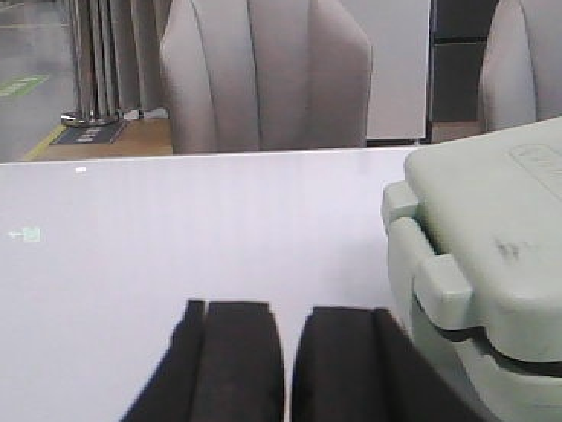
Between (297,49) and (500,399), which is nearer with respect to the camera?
(500,399)

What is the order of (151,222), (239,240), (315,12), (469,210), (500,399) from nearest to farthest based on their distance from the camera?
(500,399) < (469,210) < (239,240) < (151,222) < (315,12)

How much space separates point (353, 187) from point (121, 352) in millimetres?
358

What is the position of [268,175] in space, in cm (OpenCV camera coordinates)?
(-1.5, -4.0, 83.6)

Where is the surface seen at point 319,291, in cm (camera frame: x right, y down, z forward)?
(3.0, 6.1, 57.5)

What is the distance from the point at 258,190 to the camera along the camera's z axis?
0.790 meters

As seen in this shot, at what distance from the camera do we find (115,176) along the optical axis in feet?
2.788

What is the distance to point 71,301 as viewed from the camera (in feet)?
1.886

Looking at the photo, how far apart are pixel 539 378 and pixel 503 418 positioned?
0.031 m

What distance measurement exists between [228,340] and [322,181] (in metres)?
0.713

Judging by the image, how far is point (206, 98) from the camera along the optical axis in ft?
5.548

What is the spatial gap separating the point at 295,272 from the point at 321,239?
0.069 meters

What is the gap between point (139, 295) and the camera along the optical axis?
1.906 ft

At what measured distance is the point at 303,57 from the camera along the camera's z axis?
1.753 metres

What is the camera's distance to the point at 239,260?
24.91 inches

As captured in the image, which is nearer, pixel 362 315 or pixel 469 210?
pixel 362 315

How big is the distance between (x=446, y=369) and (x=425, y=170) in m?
0.146

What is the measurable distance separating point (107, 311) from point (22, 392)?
0.103 metres

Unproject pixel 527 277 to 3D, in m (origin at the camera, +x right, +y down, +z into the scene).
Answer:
(0.120, 0.032, 0.366)

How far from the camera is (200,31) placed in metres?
1.685

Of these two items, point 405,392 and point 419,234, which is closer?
point 405,392

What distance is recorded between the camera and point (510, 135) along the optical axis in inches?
21.60

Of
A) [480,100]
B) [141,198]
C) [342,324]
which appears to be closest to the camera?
[342,324]
